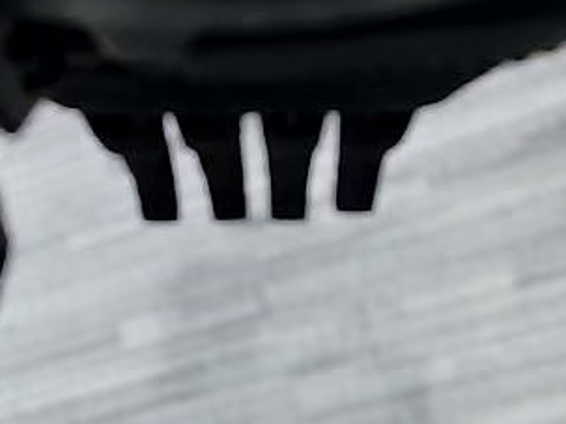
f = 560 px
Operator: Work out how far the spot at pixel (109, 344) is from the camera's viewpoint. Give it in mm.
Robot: 754
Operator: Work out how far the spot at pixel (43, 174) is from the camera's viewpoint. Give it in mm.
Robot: 814
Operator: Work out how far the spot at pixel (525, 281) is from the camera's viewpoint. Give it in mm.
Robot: 686
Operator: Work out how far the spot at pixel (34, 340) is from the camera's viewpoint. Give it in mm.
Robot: 774
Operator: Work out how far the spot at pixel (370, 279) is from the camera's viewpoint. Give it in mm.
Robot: 716
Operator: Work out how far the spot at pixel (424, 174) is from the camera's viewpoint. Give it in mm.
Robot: 733
